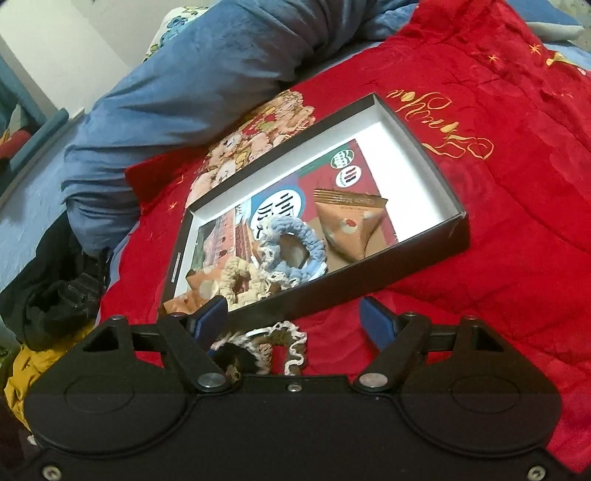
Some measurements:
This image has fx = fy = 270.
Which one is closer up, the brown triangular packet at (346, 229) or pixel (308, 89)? In the depth comparison of the brown triangular packet at (346, 229) and pixel (308, 89), the closer one is the brown triangular packet at (346, 229).
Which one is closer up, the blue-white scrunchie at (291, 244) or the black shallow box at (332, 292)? In the depth comparison of the blue-white scrunchie at (291, 244) and the black shallow box at (332, 292), the closer one is the black shallow box.
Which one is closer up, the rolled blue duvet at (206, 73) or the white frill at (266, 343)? In the depth comparison of the rolled blue duvet at (206, 73) and the white frill at (266, 343), the closer one is the white frill.
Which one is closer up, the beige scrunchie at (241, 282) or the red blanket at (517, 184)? In the depth comparison of the beige scrunchie at (241, 282) and the red blanket at (517, 184), the closer one is the red blanket.
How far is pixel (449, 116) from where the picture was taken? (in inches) Pixel (449, 116) is at a depth of 10 inches.
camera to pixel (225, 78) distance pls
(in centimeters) The distance from the camera to pixel (225, 78) is 50 centimeters.
